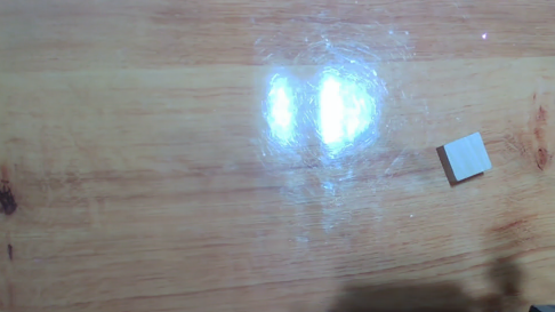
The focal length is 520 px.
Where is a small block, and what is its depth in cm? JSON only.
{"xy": [465, 151], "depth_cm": 39.9}
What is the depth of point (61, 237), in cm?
42.9
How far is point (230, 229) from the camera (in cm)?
42.8
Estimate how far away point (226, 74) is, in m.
0.42
